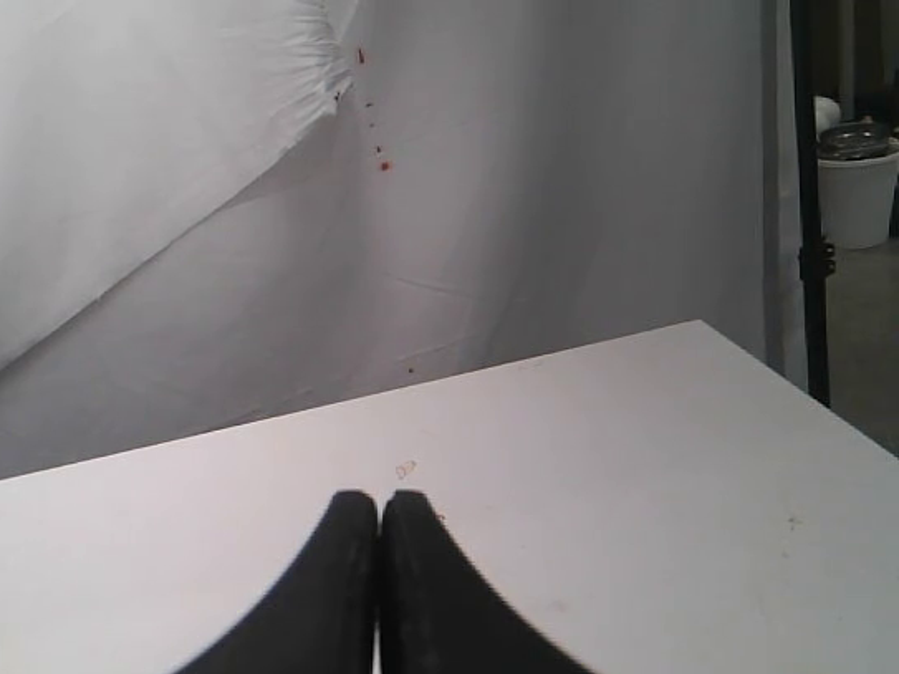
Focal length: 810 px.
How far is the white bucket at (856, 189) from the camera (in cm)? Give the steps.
Physical size ≈ 25.6 cm
Edges: (858, 161), (858, 247)
Size in the image = 247 - 161 = 86 px
Depth = focal length · physical size / size in the image = 810 · 25.6 / 86 = 241.1 cm
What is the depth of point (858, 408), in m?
1.676
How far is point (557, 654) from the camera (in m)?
0.075
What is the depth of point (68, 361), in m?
0.930
